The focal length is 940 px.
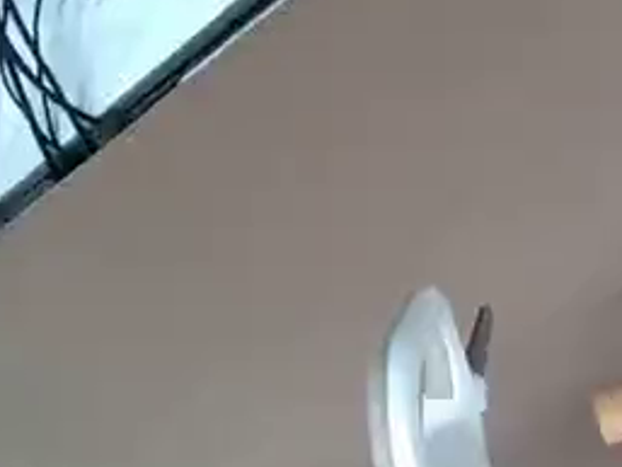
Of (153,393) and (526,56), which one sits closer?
(526,56)

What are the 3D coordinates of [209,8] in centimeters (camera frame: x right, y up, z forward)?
(-6.4, 14.8, 64.8)

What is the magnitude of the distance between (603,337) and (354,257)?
0.166 meters

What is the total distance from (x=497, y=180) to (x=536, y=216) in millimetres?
31

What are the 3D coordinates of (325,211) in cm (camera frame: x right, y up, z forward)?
(1.1, 1.3, 59.9)

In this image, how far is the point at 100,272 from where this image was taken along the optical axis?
716 mm

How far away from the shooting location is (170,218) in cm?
67.3

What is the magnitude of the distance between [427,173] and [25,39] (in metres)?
0.336

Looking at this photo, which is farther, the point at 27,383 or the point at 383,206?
the point at 27,383

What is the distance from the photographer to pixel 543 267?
1.694ft

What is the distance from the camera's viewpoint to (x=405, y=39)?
556mm

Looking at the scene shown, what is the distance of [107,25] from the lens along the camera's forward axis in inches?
27.57

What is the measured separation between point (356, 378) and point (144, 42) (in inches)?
10.91

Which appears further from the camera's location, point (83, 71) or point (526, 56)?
point (83, 71)

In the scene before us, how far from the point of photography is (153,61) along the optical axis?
2.227 feet

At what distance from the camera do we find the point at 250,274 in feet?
2.093

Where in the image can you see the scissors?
(434, 436)

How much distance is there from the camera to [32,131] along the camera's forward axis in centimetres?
73.9
